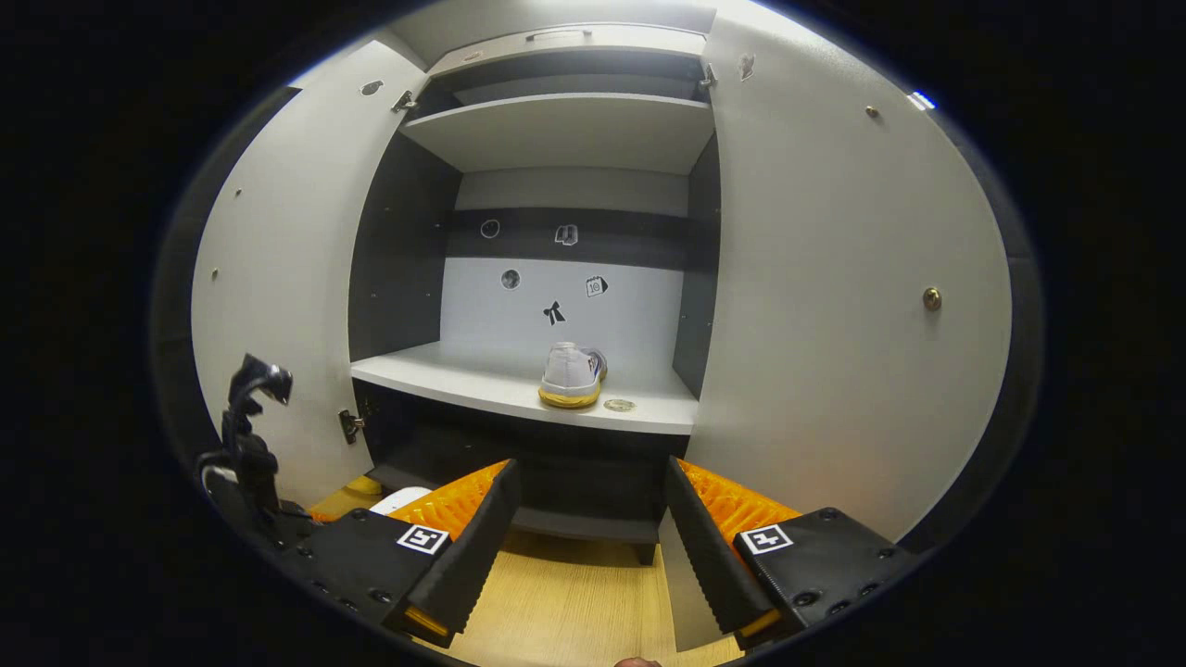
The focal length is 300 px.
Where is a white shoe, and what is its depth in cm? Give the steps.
Pixel: (574, 371)
Edges: (545, 369), (600, 384)
Size in pixels = √((600 - 545)² + (384 - 369)²) = 57 px
Physical size ≈ 6.0 cm
Depth = focal length · physical size / size in pixels = 300 · 6.0 / 57 = 31.6 cm
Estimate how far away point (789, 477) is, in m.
0.112
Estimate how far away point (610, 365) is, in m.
0.533
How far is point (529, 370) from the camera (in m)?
0.443
